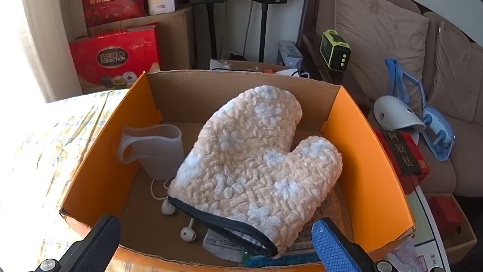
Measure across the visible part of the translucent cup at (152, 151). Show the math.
Physical size ≈ 6.9 cm
Edge pixels: (152, 125), (152, 179)
Size in the image = 179 − 125 = 54 px
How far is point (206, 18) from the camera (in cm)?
93.3
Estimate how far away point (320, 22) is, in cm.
85.4
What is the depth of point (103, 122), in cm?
38.7
